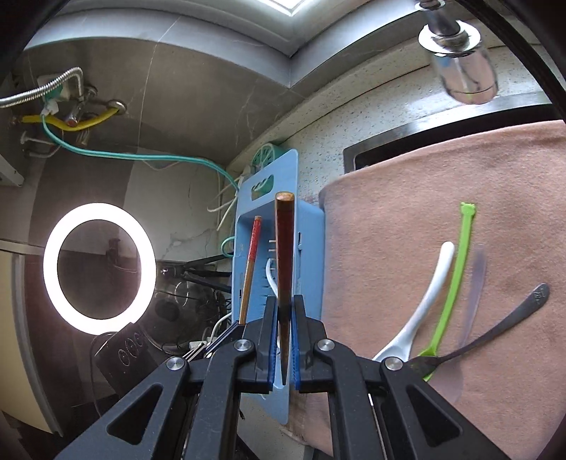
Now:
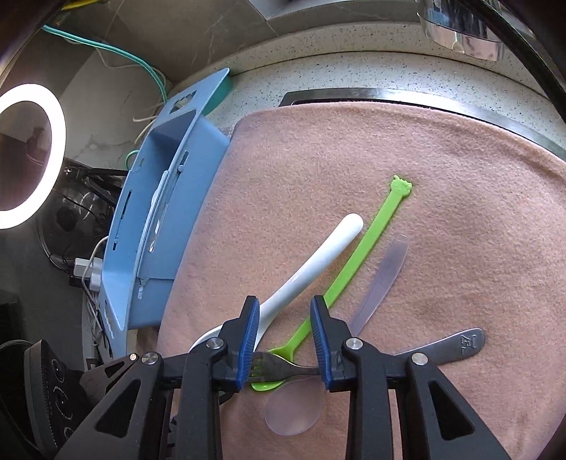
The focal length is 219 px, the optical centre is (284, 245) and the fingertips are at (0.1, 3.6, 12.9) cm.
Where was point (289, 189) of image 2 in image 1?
[396, 238]
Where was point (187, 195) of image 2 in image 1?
[311, 266]
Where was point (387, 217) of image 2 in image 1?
[467, 234]
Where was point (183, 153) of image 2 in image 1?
[297, 234]
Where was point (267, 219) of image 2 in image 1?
[388, 265]
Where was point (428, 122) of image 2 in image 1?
[466, 149]
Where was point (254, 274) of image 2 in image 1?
[393, 307]
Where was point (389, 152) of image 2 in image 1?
[451, 186]
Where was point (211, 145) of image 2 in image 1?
[312, 219]
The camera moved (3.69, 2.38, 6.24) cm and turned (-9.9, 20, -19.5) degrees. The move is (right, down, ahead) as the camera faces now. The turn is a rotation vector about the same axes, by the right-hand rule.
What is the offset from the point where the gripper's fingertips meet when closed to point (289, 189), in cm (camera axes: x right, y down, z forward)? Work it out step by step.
Match in image 1: (396, 238)
Lens distortion: too large to triangulate
Estimated depth ≈ 15.8 cm
Right of the camera ≈ 0.4 cm
Down from the camera ≈ -4.2 cm
From the fingertips = (right, down, depth) - fingertips = (0.4, -4.2, 15.8) - (0.1, 3.6, 12.9) = (0.3, -7.8, 2.9) cm
Would the fingertips close on that exact spot? no
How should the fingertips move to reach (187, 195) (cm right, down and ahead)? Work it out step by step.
Match in image 1: (311, 266)
Lens distortion: too large to triangulate
Estimated depth ≈ 20.2 cm
Right of the camera ≈ -9.8 cm
Down from the camera ≈ -5.1 cm
From the fingertips = (right, down, depth) - fingertips = (-9.8, -5.1, 20.2) - (0.1, 3.6, 12.9) = (-9.9, -8.7, 7.3) cm
Would the fingertips close on that exact spot? no
